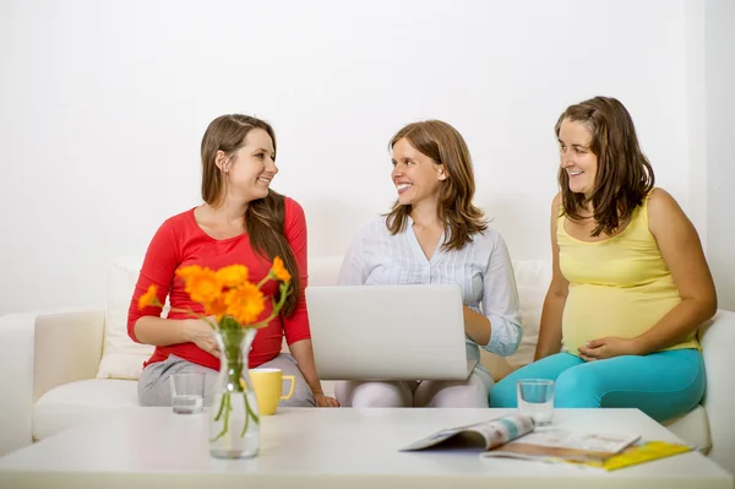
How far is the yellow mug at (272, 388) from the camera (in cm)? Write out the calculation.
Endpoints: (269, 367), (269, 415)
Real size ≈ 10.2 cm
Size in the image = 415 - 367 = 48 px
Focal length ≈ 860 px
Distance from the camera = focal length · real size / size in the image = 860 · 10.2 / 48 = 182.8 cm
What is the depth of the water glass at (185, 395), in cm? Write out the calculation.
Endpoints: (187, 372), (187, 413)
Real size ≈ 8.9 cm
Size in the image = 413 - 372 = 41 px
Distance from the camera = focal length · real size / size in the image = 860 · 8.9 / 41 = 186.7 cm
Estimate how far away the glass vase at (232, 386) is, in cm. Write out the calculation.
Endpoints: (238, 329), (233, 458)
Real size ≈ 22.0 cm
Size in the image = √((238 - 233)² + (458 - 329)²) = 129 px
Distance from the camera = focal length · real size / size in the image = 860 · 22.0 / 129 = 146.7 cm
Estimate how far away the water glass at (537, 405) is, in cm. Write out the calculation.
Endpoints: (536, 378), (536, 426)
Real size ≈ 9.1 cm
Size in the image = 426 - 378 = 48 px
Distance from the camera = focal length · real size / size in the image = 860 · 9.1 / 48 = 163.0 cm
